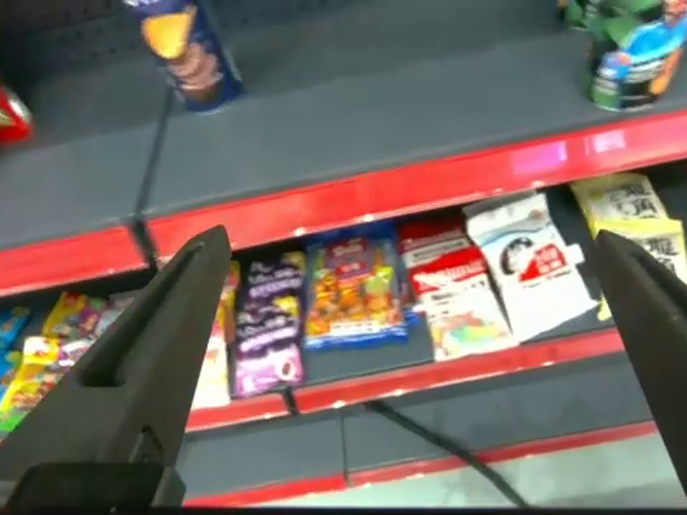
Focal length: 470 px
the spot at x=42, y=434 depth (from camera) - 7 centimeters
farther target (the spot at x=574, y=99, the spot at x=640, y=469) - the spot at x=640, y=469
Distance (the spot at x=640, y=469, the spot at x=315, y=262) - 85 centimeters
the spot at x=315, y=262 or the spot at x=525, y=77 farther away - the spot at x=315, y=262
